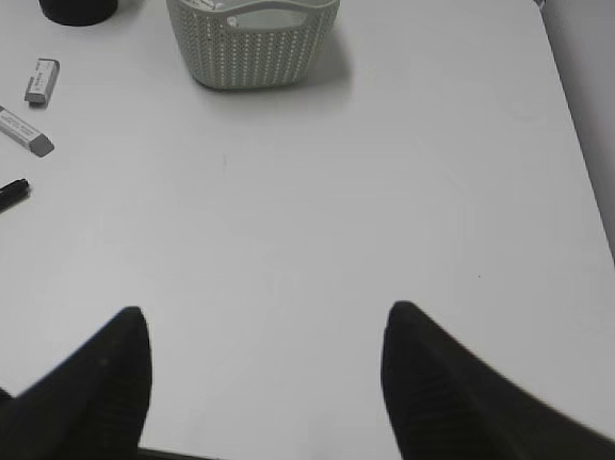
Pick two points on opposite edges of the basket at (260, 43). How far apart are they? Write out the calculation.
True size ≈ 12.6 cm
Opposite edges: (179, 44), (322, 44)
Size in pixels = 322 - 179 = 143 px
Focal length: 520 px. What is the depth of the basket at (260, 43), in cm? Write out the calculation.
Distance = focal length * true size / size in pixels = 520 * 12.6 / 143 = 45.8 cm
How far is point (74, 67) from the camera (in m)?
0.492
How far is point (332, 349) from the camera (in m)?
0.355
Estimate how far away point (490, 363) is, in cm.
36.0
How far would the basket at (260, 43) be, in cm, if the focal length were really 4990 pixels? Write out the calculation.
Distance = focal length * true size / size in pixels = 4990 * 12.6 / 143 = 439.7 cm
